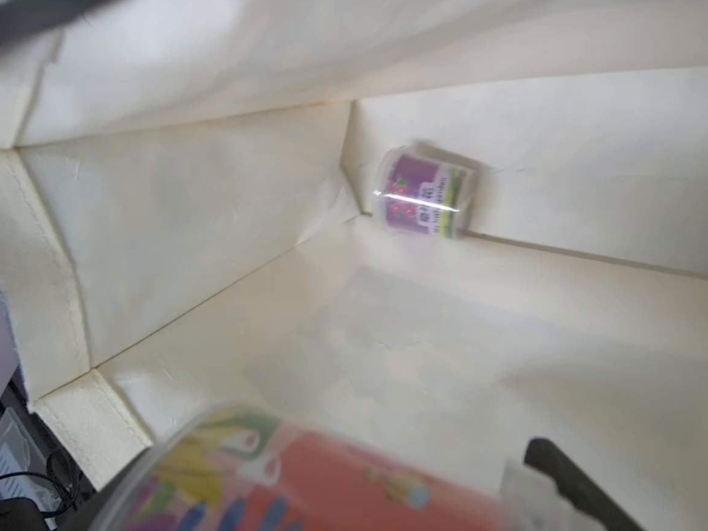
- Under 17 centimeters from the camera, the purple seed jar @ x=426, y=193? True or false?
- false
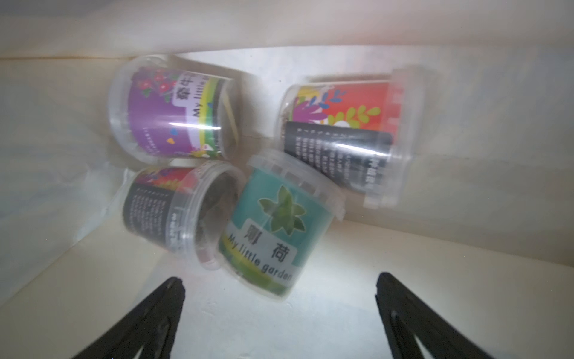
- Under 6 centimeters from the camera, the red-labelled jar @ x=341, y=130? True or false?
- false
